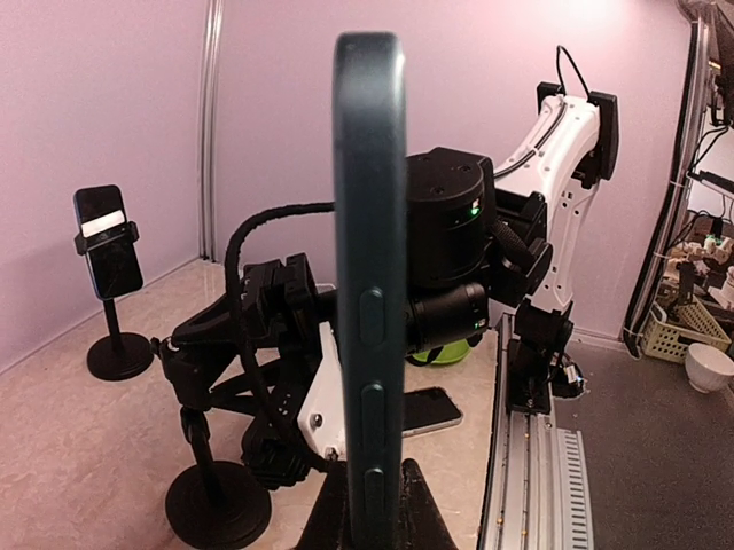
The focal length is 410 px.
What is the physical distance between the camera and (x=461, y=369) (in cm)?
63.6

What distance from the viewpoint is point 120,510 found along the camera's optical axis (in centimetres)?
31.9

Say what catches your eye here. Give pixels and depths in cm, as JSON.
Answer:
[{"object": "white bowl", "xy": [709, 367], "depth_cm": 55.3}, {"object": "cream basket", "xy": [671, 332], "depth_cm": 65.1}]

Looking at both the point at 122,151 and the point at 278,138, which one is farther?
the point at 278,138

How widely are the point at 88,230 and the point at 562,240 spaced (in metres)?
0.598

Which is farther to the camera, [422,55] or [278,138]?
[278,138]

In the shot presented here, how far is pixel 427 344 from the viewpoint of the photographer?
0.261 metres

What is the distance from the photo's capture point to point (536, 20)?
601 millimetres

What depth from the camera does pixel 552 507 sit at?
15.11 inches

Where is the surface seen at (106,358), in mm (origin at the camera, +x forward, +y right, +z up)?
(523, -401, -126)

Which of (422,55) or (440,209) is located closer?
(440,209)

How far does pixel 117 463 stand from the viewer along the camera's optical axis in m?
0.374

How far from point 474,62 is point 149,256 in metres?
0.772

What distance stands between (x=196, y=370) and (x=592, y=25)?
81.0cm

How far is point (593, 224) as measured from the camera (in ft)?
2.322

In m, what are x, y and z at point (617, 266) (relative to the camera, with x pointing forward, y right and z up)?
(0.718, 0.507, 0.019)

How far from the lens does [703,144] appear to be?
0.545m

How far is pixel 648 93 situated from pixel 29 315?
1.172 metres
